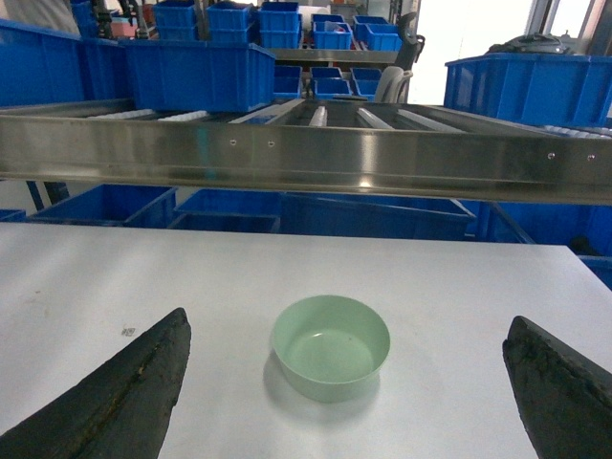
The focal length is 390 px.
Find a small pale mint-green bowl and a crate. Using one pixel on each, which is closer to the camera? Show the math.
Small pale mint-green bowl: at (330, 339), depth ~ 43.3 cm
Crate: at (158, 78), depth ~ 98.2 cm
Compare the depths: 43.3 < 98.2
Answer: small pale mint-green bowl
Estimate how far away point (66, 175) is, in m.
0.61
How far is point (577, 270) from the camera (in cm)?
59.0
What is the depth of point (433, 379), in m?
0.39
